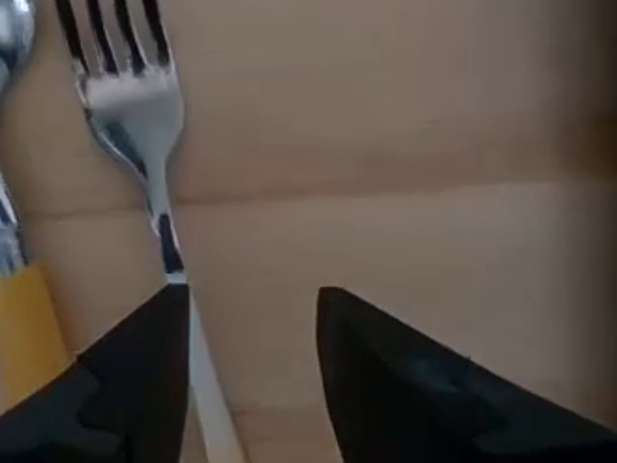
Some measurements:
Q1. How far is pixel x=409, y=199 from me, looking through this camera? In inches, please. Round it.
A1. About 6 inches

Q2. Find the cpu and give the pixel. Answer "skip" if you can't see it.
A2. skip

Q3. Guess how far pixel x=462, y=267 is from the lens. In inches, please. Round it.
A3. About 6 inches

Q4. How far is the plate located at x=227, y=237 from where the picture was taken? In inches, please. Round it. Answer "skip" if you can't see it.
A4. skip

